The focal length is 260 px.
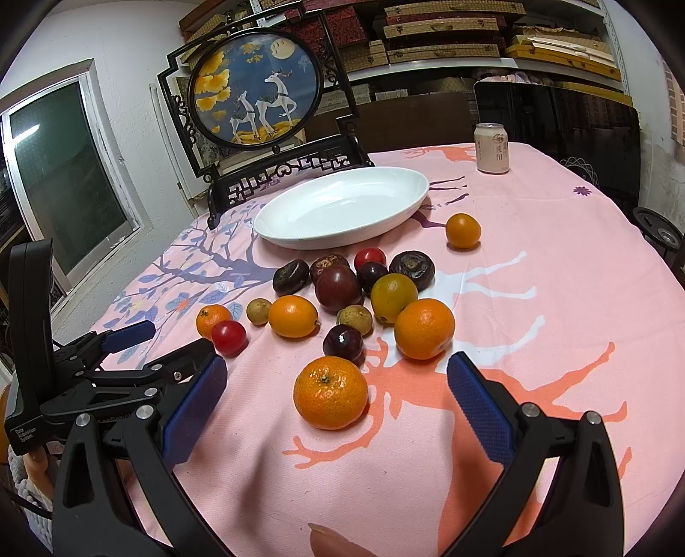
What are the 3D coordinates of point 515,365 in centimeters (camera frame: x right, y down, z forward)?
(11.7, 5.7, 13.9)

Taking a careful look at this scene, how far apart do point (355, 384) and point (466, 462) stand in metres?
0.080

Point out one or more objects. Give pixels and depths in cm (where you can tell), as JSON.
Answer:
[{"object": "dark plum", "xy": [343, 342], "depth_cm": 17.2}, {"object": "big tangerine", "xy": [331, 392], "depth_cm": 13.5}, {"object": "yellow-green fruit", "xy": [393, 297], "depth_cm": 18.9}, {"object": "white plate", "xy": [300, 234]}]

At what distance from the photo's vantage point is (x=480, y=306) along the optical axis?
189mm

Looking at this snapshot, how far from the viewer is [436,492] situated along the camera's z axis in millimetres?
97

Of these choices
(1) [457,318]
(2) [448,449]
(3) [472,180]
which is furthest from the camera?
(3) [472,180]

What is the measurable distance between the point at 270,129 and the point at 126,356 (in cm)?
52.6

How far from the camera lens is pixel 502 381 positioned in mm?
135

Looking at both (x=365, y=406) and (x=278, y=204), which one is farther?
(x=278, y=204)

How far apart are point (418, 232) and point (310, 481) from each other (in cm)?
27.3

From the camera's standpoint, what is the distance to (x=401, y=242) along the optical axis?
292mm

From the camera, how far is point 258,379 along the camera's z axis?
0.190m

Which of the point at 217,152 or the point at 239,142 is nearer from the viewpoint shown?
the point at 239,142

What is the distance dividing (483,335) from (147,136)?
165.7 cm

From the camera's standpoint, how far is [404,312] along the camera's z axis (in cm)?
16.5

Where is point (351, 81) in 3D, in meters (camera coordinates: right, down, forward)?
(0.063, -0.971, 1.020)

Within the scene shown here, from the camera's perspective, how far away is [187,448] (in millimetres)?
64

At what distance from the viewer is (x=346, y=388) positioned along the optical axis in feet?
0.449
